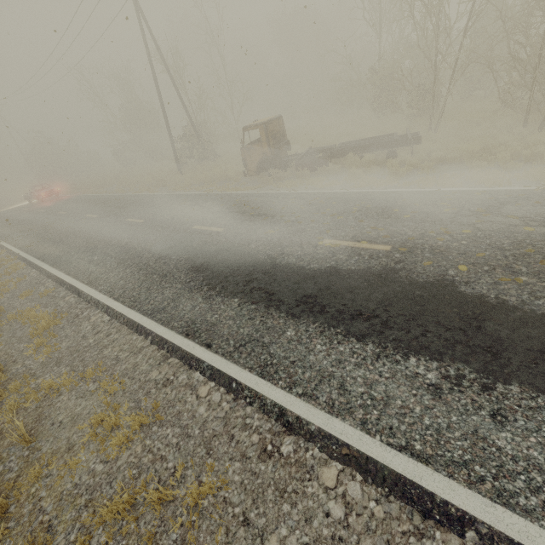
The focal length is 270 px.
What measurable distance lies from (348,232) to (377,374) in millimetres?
3790

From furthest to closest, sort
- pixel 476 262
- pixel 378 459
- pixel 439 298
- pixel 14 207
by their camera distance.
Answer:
pixel 14 207 > pixel 476 262 > pixel 439 298 > pixel 378 459

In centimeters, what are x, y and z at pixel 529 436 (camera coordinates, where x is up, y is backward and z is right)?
(-149, -248, 234)

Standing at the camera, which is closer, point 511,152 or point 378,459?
point 378,459

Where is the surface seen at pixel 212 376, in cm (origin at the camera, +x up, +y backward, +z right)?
(-155, -405, -89)

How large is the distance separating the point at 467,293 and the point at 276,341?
290cm

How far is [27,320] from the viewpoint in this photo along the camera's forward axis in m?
7.05

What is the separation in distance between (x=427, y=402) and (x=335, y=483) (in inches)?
49.8

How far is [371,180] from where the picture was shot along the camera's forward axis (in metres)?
9.58

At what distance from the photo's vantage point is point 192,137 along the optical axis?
2242 cm

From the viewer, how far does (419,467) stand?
2514 mm

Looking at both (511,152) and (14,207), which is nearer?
(511,152)

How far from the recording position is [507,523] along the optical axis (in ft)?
6.91

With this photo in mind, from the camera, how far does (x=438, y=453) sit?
2561mm

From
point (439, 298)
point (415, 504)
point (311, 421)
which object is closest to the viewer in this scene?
point (415, 504)

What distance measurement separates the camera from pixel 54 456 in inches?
142

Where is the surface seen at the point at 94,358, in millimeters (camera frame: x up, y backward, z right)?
(-1623, -5168, -3383)

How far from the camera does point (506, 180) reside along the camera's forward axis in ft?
24.5

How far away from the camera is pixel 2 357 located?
5906 mm

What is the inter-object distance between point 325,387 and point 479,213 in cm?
526

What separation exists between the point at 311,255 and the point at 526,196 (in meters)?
5.01

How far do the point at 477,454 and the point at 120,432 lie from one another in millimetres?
4165
